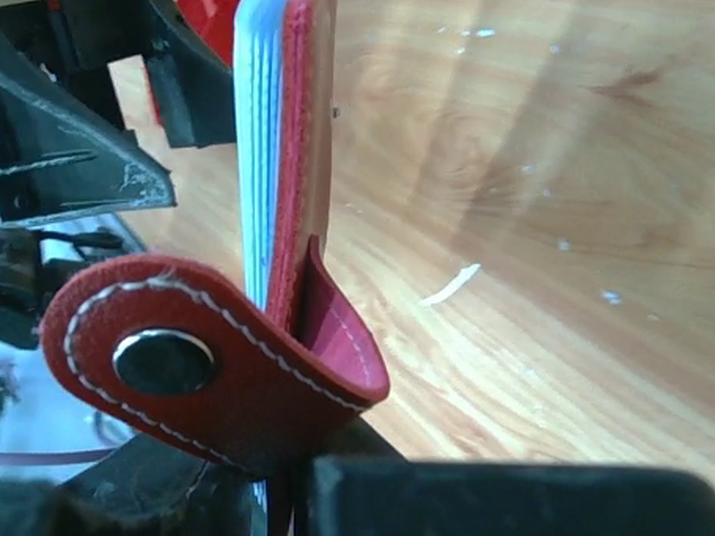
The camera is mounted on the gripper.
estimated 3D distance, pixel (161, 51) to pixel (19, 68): 0.100 metres
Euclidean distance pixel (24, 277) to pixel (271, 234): 0.420 metres
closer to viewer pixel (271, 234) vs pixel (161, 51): pixel (271, 234)
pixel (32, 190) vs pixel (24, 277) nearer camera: pixel (32, 190)
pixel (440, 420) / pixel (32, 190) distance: 0.194 metres
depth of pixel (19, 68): 0.247 metres
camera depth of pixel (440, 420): 0.279 metres
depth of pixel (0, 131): 0.260 metres
